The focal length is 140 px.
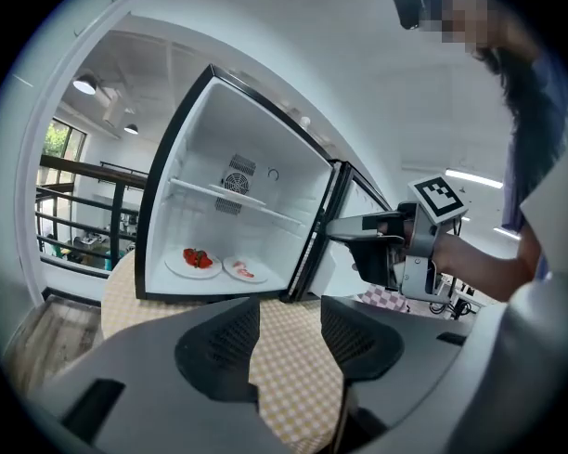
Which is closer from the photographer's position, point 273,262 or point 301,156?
point 301,156

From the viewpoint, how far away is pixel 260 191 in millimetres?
514

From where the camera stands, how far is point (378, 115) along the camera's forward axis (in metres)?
1.71

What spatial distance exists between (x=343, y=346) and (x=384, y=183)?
3.46 metres

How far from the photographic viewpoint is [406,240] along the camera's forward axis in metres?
0.14

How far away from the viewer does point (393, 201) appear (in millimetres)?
3203

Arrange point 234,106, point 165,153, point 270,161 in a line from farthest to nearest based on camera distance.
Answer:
point 270,161 > point 234,106 > point 165,153

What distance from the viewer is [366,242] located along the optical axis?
0.17 metres

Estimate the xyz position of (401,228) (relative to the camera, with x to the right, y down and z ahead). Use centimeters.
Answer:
(14.4, 0.2, 14.2)

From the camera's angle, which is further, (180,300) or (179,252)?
(179,252)

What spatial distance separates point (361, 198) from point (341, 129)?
151.8 cm

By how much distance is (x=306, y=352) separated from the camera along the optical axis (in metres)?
0.26

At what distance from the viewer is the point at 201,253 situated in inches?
13.82

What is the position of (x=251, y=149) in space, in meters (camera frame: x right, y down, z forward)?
(-0.113, -0.262, 0.436)

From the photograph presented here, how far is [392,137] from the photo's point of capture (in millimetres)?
2151

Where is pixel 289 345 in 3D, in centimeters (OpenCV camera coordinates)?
(1.0, 27.6, 26.8)

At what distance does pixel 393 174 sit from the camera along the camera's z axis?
110.50 inches

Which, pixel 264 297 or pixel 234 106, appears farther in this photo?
pixel 264 297

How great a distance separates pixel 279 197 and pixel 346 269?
0.37 metres

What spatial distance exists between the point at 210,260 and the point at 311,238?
0.985 ft

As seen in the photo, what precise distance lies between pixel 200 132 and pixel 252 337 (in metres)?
0.49

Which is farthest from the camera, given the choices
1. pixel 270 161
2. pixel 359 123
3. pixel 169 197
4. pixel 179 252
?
pixel 359 123

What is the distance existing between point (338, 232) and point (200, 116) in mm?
348
